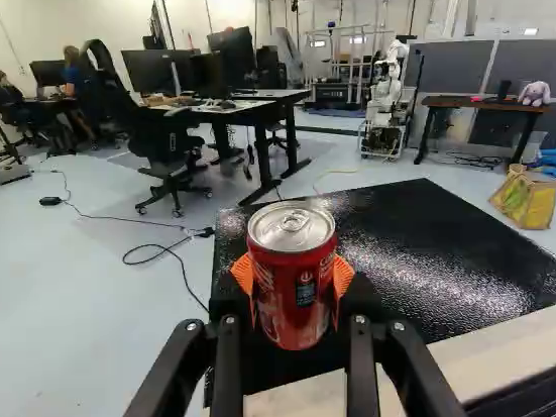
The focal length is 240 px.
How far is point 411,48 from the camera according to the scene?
2762 mm

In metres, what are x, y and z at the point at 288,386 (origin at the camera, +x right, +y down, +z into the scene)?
(0.009, 0.165, 0.213)

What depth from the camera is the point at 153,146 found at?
1.795 meters

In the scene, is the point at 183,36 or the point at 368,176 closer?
the point at 368,176

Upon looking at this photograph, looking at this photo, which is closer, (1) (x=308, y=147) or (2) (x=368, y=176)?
(2) (x=368, y=176)

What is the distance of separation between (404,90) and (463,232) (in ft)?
9.895

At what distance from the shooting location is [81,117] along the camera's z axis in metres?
4.102

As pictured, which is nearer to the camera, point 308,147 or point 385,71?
point 385,71

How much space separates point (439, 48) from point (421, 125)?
809 millimetres

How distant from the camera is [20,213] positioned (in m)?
2.351

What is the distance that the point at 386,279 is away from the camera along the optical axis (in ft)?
1.002

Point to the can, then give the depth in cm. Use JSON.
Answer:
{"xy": [293, 298], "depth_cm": 14.8}

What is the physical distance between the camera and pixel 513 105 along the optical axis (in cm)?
206.5

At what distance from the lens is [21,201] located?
101.83 inches

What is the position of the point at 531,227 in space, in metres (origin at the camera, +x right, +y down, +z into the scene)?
(1.777, 0.132, 1.539)

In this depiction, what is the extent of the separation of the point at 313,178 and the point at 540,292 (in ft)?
7.782

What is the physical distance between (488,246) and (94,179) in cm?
360.8

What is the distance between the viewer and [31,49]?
3.960 meters
